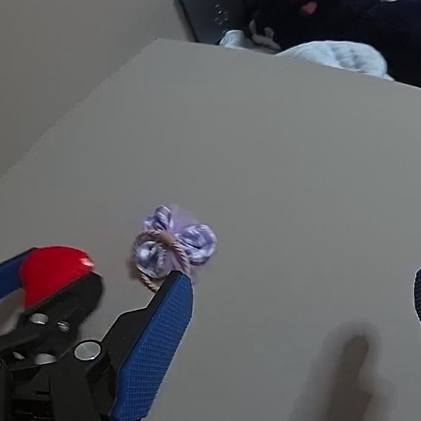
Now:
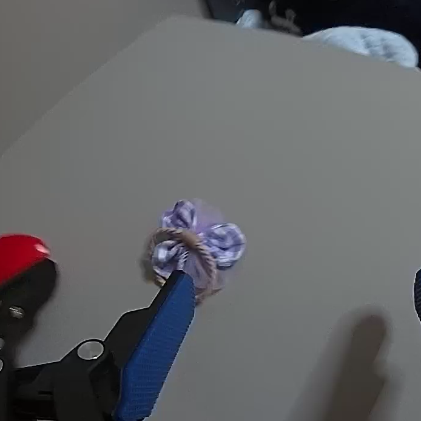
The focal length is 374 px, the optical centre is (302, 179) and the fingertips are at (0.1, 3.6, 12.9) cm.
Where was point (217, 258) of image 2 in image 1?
[190, 254]
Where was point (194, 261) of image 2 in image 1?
[171, 258]
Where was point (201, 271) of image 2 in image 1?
[178, 267]
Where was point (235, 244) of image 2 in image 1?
[207, 242]
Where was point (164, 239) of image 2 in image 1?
[146, 240]
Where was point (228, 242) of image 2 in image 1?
[200, 241]
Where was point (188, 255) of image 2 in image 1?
[166, 253]
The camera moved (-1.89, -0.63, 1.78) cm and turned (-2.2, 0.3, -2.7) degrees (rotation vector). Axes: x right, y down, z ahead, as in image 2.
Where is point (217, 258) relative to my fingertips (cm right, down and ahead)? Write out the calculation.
Match in image 1: (190, 254)
Lens distortion: too large to triangulate
Estimated depth ≈ 14.7 cm
Right of the camera ≈ -3.5 cm
Down from the camera ≈ 3.2 cm
From the fingertips = (right, down, depth) − fingertips = (-3.5, 3.2, 14.7) − (0.1, 3.6, 12.9) = (-3.6, -0.4, 1.8) cm
Between the fingers? no
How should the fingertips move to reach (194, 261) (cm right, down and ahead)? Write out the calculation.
Match in image 1: (171, 258)
Lens distortion: too large to triangulate
Estimated depth ≈ 14.6 cm
Right of the camera ≈ -4.4 cm
Down from the camera ≈ 3.3 cm
From the fingertips = (right, down, depth) − fingertips = (-4.4, 3.3, 14.6) − (0.1, 3.6, 12.9) = (-4.5, -0.3, 1.7) cm
Between the fingers? no
